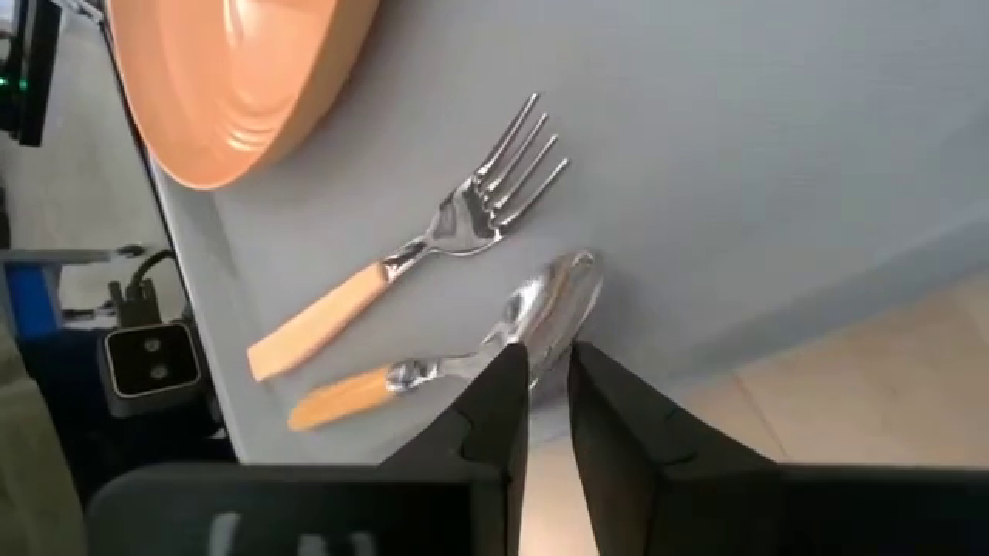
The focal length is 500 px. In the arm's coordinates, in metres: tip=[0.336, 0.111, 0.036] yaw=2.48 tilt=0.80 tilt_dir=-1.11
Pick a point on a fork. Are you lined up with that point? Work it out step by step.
Fork: at (482, 209)
Going straight down, the gripper lands at: (634, 345)
Offset right in the image ≈ -0.052 m
Offset up in the image ≈ 0.041 m
Image right, in the arm's axes = (cos(yaw), sin(yaw)) = (cos(2.48), sin(2.48)) = (-0.789, 0.614)
Image up, in the arm's axes = (-sin(yaw), cos(yaw)) = (-0.614, -0.789)
Move = offset right × image right + offset up × image up = -0.052 × (-0.789, 0.614) + 0.041 × (-0.614, -0.789) = (0.016, -0.064) m
Target = tip + move = (0.336, 0.111) + (0.016, -0.064) = (0.352, 0.047) m
Length of the move = √(0.016² + (-0.064)²) = 0.066 m
Lined up (within 0.02 m)? 0.066 ≥ 0.02, so no
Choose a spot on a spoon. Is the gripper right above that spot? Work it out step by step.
Spoon: at (550, 303)
Going straight down, the gripper lands at: (634, 345)
Offset right in the image ≈ -0.016 m
Offset up in the image ≈ 0.012 m
Image right, in the arm's axes = (cos(yaw), sin(yaw)) = (cos(2.48), sin(2.48)) = (-0.789, 0.614)
Image up, in the arm's axes = (-sin(yaw), cos(yaw)) = (-0.614, -0.789)
Move = offset right × image right + offset up × image up = -0.016 × (-0.789, 0.614) + 0.012 × (-0.614, -0.789) = (0.005, -0.019) m
Target = tip + move = (0.336, 0.111) + (0.005, -0.019) = (0.341, 0.092) m
Length of the move = √(0.005² + (-0.019)²) = 0.01965 m
Lined up (within 0.02 m)? 0.01965 < 0.02, so yes
